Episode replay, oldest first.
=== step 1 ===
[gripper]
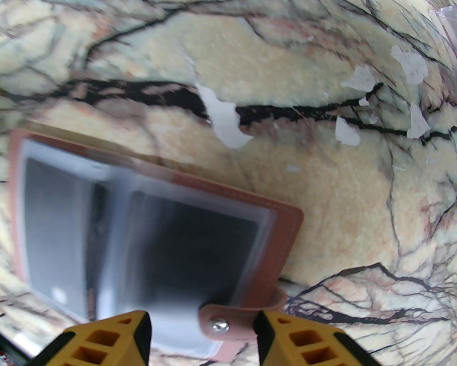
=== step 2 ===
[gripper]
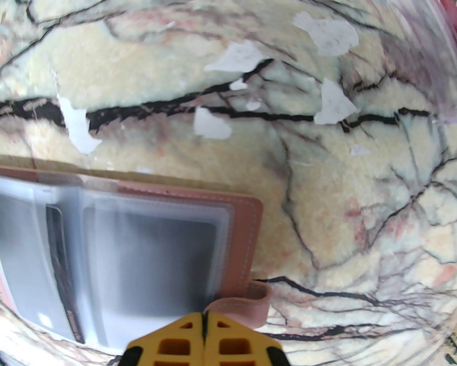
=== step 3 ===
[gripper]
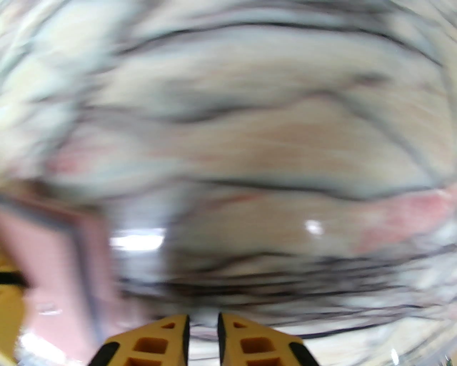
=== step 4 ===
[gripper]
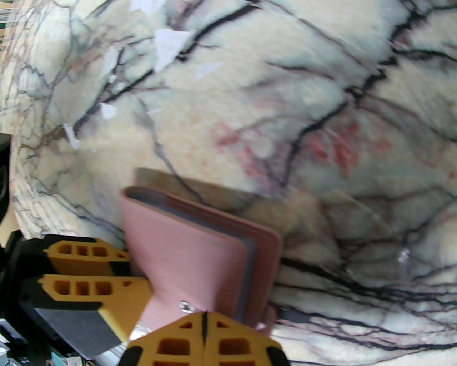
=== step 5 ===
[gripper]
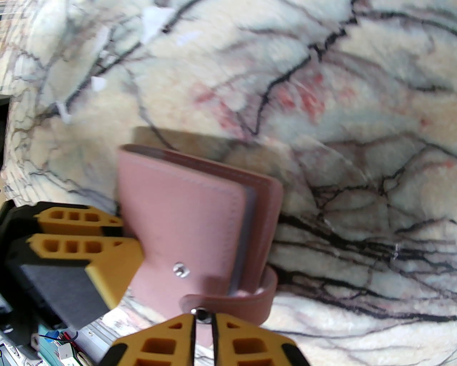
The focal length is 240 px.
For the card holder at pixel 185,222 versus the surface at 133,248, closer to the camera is the card holder at pixel 185,222.
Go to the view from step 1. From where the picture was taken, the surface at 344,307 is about 0.11 m away.
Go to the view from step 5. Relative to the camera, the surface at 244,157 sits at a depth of 0.09 m.
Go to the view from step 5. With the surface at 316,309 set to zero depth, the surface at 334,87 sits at -0.03 m.
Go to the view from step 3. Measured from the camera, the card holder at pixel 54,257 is 0.08 m away.
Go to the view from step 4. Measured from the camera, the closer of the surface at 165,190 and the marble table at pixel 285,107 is the marble table at pixel 285,107.
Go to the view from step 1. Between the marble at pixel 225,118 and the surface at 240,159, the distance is 0.02 m.
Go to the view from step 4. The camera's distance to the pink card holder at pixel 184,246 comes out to 0.10 m.
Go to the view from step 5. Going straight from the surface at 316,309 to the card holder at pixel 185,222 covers 0.08 m.
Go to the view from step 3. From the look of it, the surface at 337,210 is 0.07 m from the camera.
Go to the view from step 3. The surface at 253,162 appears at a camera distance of 0.07 m.
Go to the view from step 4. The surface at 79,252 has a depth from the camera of 0.14 m.
